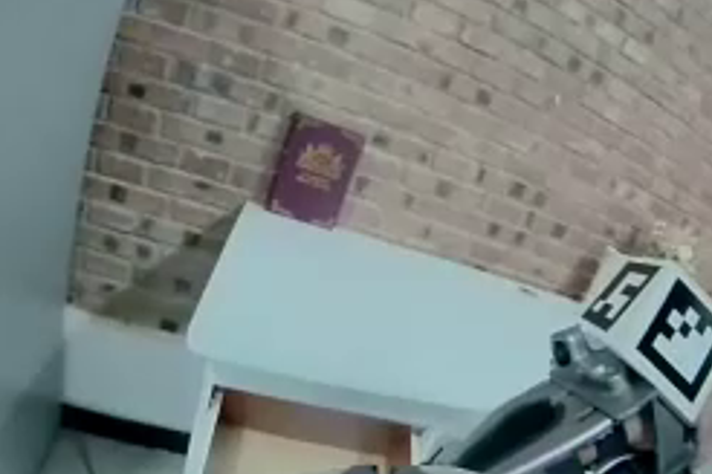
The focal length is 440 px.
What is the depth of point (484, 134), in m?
0.997
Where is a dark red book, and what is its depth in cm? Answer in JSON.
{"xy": [316, 163], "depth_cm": 89.8}
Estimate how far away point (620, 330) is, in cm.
22.2
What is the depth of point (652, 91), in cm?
104.3
